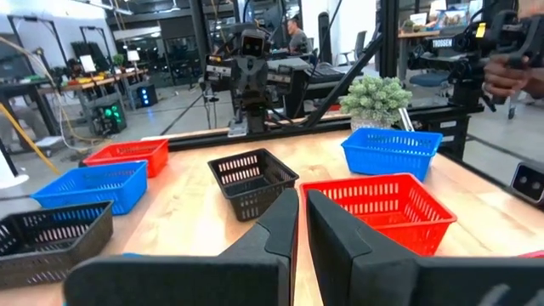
> If the image were mirrored left to right before planning, on which side, left or right, would the blue basket @ (384,151) appear?
left
> Compared with panning right, does panning the camera left carry less or more chance of the red basket @ (388,200) blocking the middle of the view?
less
